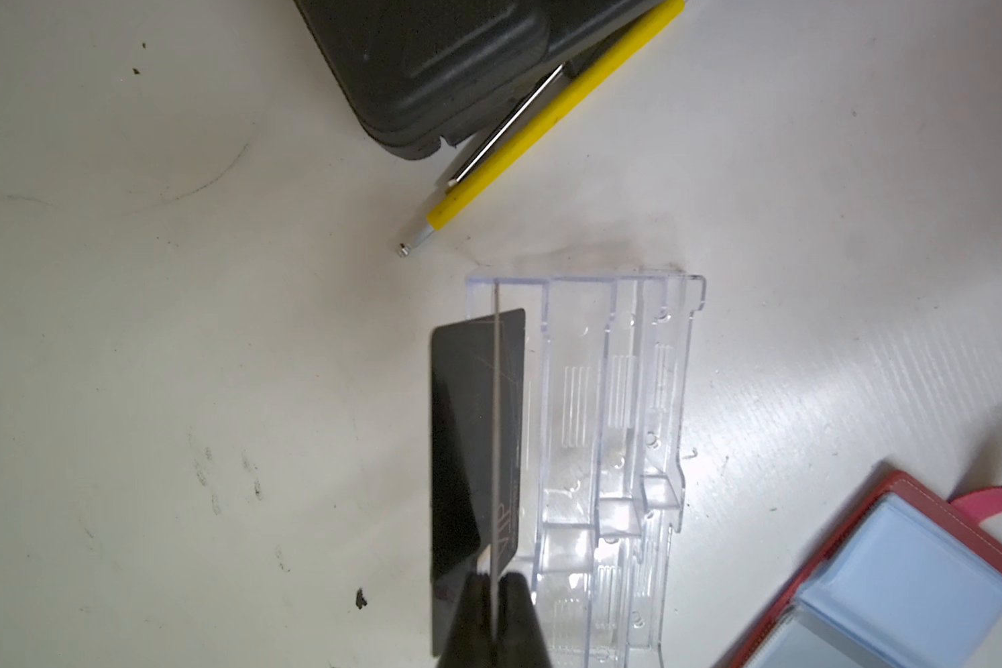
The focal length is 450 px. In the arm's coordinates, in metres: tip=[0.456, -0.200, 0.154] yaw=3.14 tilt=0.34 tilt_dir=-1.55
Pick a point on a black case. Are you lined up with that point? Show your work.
Black case: at (440, 35)
Spot straight below the gripper: (498, 413)
Offset right in the image ~ -0.017 m
Offset up in the image ~ 0.135 m
Image right, in the arm's axes = (cos(yaw), sin(yaw)) = (cos(3.14), sin(3.14)) = (-1.000, 0.002)
Image up, in the arm's axes = (-sin(yaw), cos(yaw)) = (-0.002, -1.000)
Move = offset right * image right + offset up * image up = -0.017 * (-1.000, 0.002) + 0.135 * (-0.002, -1.000) = (0.017, -0.135) m
Target = tip + move = (0.456, -0.200) + (0.017, -0.135) = (0.473, -0.335) m
Length of the move = sqrt(0.017**2 + (-0.135)**2) = 0.136 m
Lined up (within 0.02 m)? 0.136 >= 0.02, so no
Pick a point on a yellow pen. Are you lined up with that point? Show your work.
Yellow pen: at (459, 200)
Spot straight below the gripper: (498, 413)
Offset right in the image ~ -0.017 m
Offset up in the image ~ 0.097 m
Image right, in the arm's axes = (cos(yaw), sin(yaw)) = (cos(3.14), sin(3.14)) = (-1.000, 0.002)
Image up, in the arm's axes = (-sin(yaw), cos(yaw)) = (-0.002, -1.000)
Move = offset right * image right + offset up * image up = -0.017 * (-1.000, 0.002) + 0.097 * (-0.002, -1.000) = (0.017, -0.097) m
Target = tip + move = (0.456, -0.200) + (0.017, -0.097) = (0.473, -0.297) m
Length of the move = sqrt(0.017**2 + (-0.097)**2) = 0.098 m
Lined up (within 0.02 m)? 0.098 >= 0.02, so no
